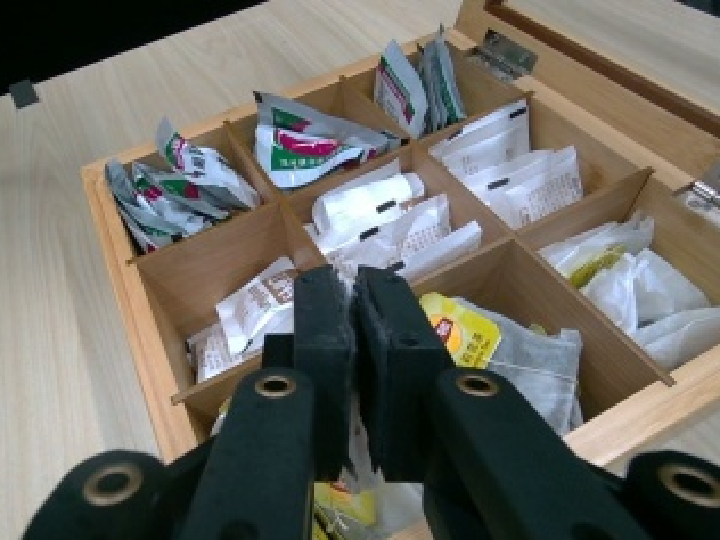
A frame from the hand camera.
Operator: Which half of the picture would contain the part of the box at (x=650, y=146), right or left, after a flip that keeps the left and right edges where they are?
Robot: right
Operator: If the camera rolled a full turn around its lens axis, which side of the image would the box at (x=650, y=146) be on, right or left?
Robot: right
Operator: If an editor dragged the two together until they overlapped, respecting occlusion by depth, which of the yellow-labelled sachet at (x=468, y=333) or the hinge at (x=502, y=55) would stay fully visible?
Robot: the yellow-labelled sachet
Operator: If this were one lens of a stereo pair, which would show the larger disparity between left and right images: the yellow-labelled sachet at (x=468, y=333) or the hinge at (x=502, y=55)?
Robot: the yellow-labelled sachet
